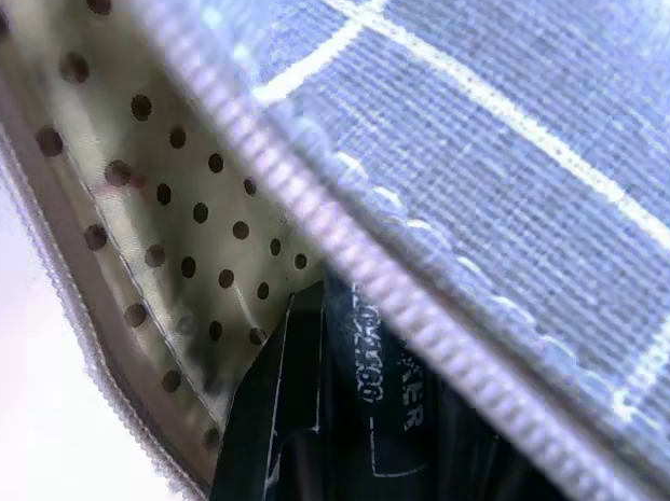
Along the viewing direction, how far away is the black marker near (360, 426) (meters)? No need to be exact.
Close to 0.07 meters.
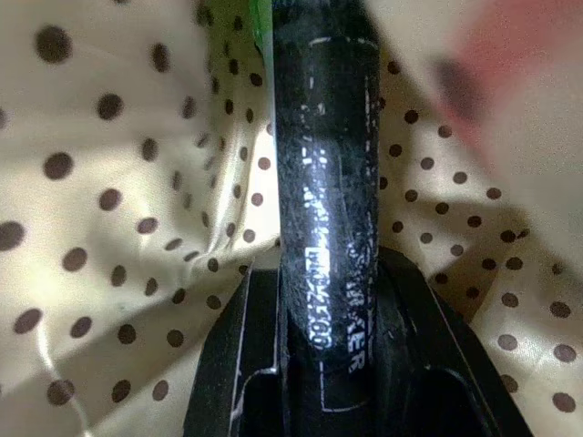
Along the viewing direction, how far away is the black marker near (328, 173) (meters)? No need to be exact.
Close to 0.06 meters.
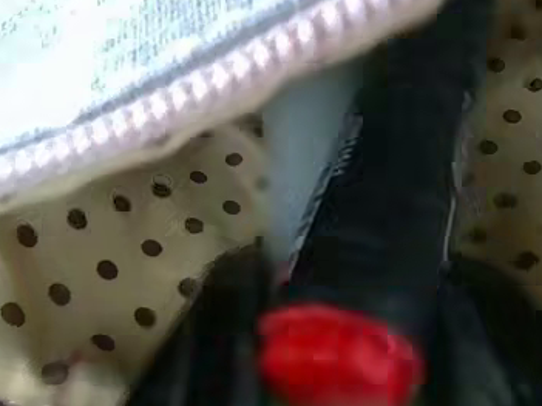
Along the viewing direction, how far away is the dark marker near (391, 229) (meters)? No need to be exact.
Close to 0.07 meters.
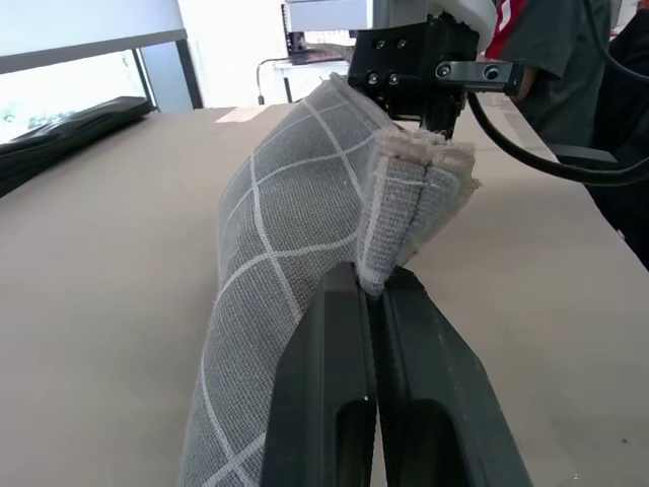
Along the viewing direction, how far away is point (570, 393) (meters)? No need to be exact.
Close to 0.15 meters.
